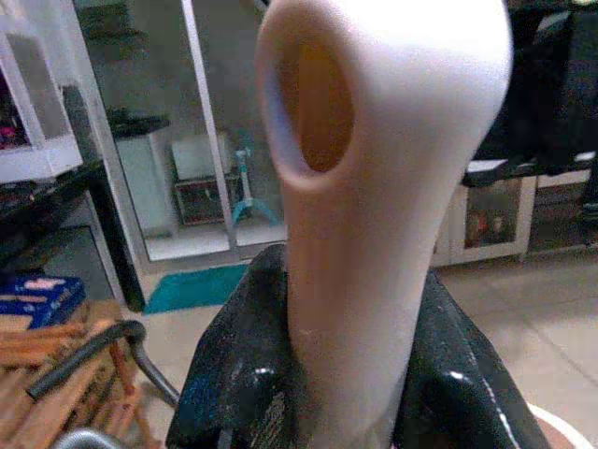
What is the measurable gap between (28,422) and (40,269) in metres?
0.667

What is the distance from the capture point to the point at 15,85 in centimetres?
100.9

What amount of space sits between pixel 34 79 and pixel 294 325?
131.0cm

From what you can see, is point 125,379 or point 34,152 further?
point 34,152

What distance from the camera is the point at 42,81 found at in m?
1.092

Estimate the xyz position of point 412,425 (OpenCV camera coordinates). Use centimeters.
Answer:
(1.9, 3.3, 6.2)

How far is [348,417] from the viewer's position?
62 mm

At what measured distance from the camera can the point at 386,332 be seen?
5.5cm

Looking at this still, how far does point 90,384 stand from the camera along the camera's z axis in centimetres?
77.2

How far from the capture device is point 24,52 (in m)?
1.039

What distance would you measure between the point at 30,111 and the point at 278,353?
49.76 inches

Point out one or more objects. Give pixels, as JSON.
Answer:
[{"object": "broom handle", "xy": [375, 188]}]

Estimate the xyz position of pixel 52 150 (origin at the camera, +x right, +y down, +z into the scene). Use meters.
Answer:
(-0.718, -0.214, 1.105)

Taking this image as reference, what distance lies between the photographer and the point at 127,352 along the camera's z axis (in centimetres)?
91.5

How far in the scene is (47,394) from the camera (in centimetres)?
65.7

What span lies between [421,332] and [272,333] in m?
0.025

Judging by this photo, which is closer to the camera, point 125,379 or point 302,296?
point 302,296

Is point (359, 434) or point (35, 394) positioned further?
point (35, 394)
